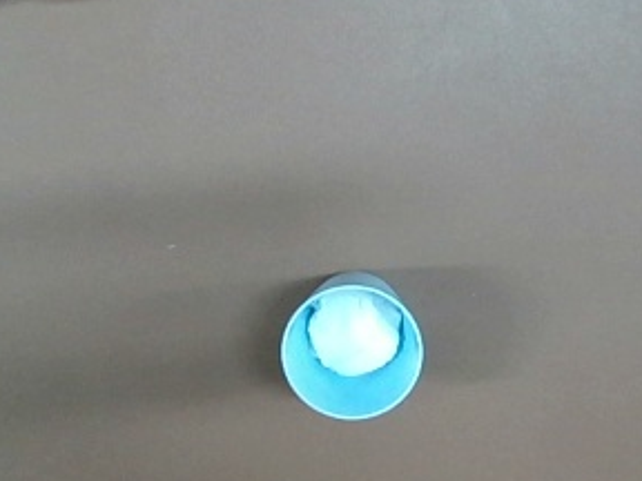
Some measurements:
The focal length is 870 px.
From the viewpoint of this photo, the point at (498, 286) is 53.5 centimeters away.
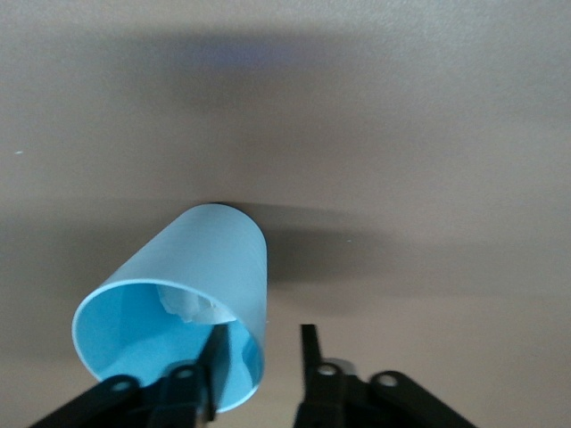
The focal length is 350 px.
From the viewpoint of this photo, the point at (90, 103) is 17.1 centimeters away.
